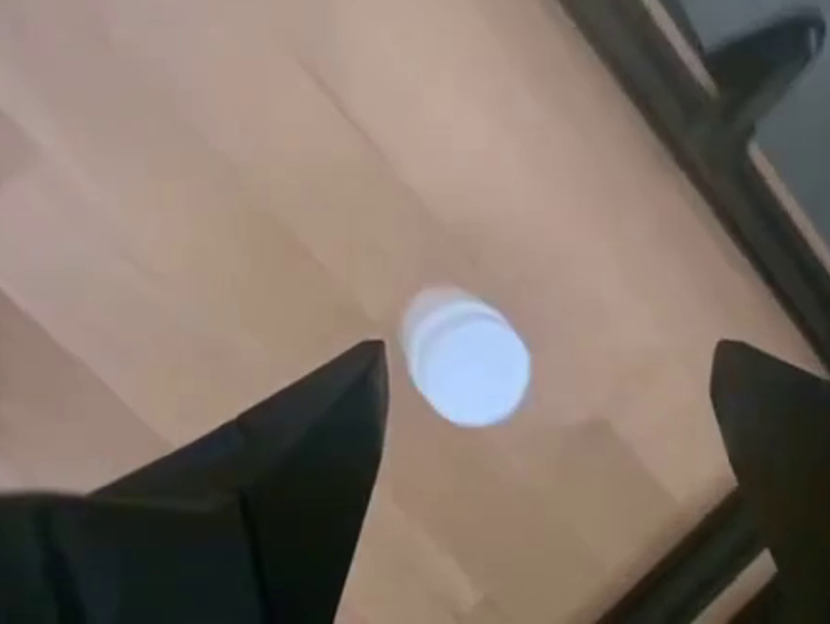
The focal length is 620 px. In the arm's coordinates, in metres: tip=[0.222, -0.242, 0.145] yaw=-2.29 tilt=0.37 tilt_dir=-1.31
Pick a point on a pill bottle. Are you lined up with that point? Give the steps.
Pill bottle: pixel (467, 356)
Spot straight below the gripper: (435, 301)
Error right in the picture ≈ 0.005 m
Error up in the picture ≈ -0.015 m
Picture right, in the arm's axes = (cos(yaw), sin(yaw)) = (cos(-2.29), sin(-2.29)) = (-0.659, -0.752)
Picture up, in the arm's axes = (-sin(yaw), cos(yaw)) = (0.752, -0.659)
Move = error right × picture right + error up × picture up = 0.005 × (-0.659, -0.752) + (-0.015) × (0.752, -0.659) = (-0.015, 0.006) m
Goal = tip + move = (0.222, -0.242) + (-0.015, 0.006) = (0.207, -0.236) m
Distance to move = √((-0.015)² + 0.006²) = 0.016 m
Lined up (within 0.02 m)? 0.016 < 0.02, so yes
